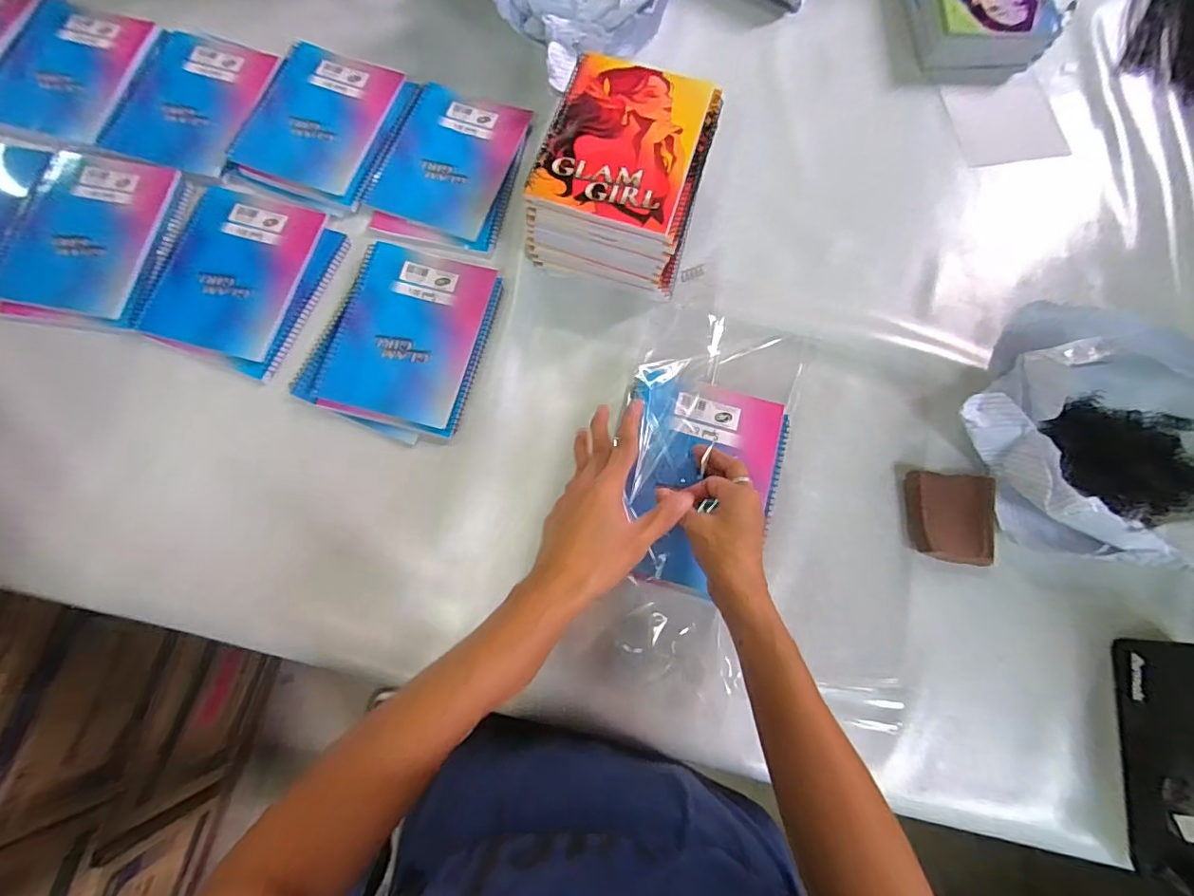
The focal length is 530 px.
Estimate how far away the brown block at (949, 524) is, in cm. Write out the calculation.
Edge pixels: (949, 474), (949, 562)
Actual span ≈ 9.1 cm
Span in pixels = 562 − 474 = 88 px
Depth = focal length × actual span ÷ span in pixels = 530 × 9.1 ÷ 88 = 54.8 cm
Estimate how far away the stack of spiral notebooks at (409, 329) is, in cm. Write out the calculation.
Edge pixels: (434, 254), (374, 427)
Actual span ≈ 20.1 cm
Span in pixels = √((434 − 374)² + (427 − 254)²) = 183 px
Depth = focal length × actual span ÷ span in pixels = 530 × 20.1 ÷ 183 = 58.2 cm
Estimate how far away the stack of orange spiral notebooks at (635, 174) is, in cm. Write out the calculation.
Edge pixels: (647, 66), (589, 275)
Actual span ≈ 24.3 cm
Span in pixels = √((647 − 589)² + (275 − 66)²) = 217 px
Depth = focal length × actual span ÷ span in pixels = 530 × 24.3 ÷ 217 = 59.4 cm
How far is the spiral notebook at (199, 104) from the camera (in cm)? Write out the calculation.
Edge pixels: (97, 146), (278, 57)
Actual span ≈ 25.2 cm
Span in pixels = √((278 − 97)² + (146 − 57)²) = 202 px
Depth = focal length × actual span ÷ span in pixels = 530 × 25.2 ÷ 202 = 66.1 cm
